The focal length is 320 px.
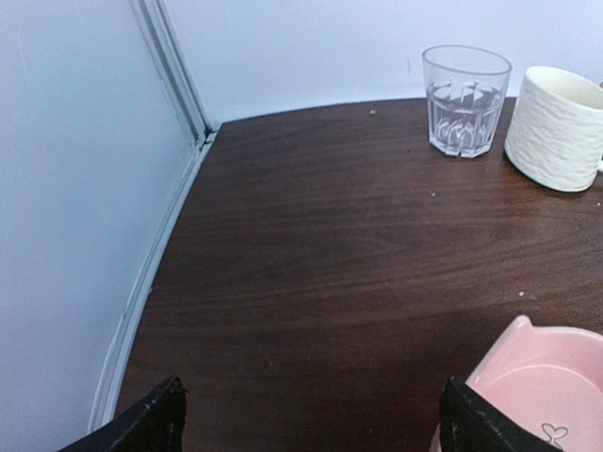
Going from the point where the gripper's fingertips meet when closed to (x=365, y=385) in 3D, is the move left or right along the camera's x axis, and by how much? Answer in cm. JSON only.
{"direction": "right", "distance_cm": 3.0}

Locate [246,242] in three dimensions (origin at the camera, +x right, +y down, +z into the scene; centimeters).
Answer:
(-5.1, 0.6, 25.2)

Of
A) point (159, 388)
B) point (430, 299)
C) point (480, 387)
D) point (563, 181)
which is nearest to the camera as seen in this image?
point (159, 388)

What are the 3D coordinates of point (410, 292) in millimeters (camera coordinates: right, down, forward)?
(65, 37, 196)

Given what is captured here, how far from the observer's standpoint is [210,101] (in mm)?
417

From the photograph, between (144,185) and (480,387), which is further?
(144,185)

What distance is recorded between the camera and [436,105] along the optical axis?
25.5cm

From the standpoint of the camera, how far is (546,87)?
0.724 feet

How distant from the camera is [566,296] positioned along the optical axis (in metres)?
0.165

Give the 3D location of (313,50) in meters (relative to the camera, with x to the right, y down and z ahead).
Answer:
(0.004, -0.234, 0.356)

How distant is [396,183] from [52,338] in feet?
1.007

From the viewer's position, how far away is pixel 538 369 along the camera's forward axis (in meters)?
0.131

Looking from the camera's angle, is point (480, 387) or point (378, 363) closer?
point (480, 387)

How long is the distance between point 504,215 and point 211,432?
260mm

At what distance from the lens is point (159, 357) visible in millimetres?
193

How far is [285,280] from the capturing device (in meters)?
0.221

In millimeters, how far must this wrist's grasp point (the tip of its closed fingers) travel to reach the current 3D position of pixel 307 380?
83

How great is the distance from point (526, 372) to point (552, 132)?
0.189m

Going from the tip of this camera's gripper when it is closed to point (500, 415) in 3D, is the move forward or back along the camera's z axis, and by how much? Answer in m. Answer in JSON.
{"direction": "back", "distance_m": 0.028}

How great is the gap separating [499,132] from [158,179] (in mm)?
397

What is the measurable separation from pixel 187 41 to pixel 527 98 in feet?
1.310

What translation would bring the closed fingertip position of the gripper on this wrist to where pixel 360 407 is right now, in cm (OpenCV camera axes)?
(2.6, 4.1, 6.1)

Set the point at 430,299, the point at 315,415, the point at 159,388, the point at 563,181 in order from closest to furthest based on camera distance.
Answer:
the point at 159,388 → the point at 315,415 → the point at 430,299 → the point at 563,181

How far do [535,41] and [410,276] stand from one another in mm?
391

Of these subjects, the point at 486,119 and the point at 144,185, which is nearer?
the point at 486,119

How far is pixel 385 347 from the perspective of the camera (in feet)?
0.574

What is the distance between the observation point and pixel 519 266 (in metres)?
0.190
